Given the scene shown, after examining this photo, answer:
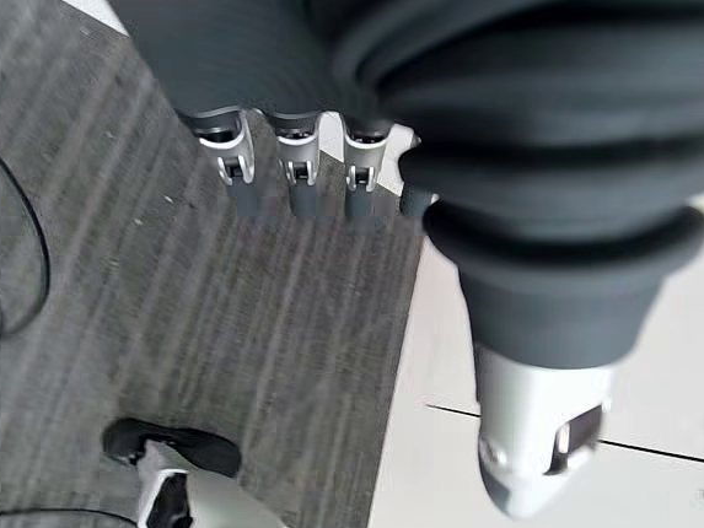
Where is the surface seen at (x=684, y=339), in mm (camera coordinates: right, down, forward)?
(342, 78, 374)

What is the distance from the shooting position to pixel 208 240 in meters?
0.627

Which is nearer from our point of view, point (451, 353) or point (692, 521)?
point (692, 521)

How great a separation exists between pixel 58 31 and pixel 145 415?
56.9cm

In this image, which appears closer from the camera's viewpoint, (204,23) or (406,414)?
(204,23)

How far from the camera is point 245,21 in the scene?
6.4 centimetres

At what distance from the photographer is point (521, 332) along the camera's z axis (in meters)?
0.050

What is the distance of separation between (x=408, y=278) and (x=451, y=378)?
25.2cm

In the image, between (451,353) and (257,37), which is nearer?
(257,37)

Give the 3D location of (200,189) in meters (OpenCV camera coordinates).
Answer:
(-0.247, -0.119, 0.637)

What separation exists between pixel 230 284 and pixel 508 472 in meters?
0.612

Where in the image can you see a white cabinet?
(687,361)

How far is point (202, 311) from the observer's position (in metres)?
0.601

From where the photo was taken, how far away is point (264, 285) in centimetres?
65.9

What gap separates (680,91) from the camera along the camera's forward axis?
0.129 feet

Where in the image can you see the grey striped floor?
[208, 311]

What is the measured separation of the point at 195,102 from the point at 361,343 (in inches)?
26.48

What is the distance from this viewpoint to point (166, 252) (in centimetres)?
59.3

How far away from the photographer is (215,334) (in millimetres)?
604
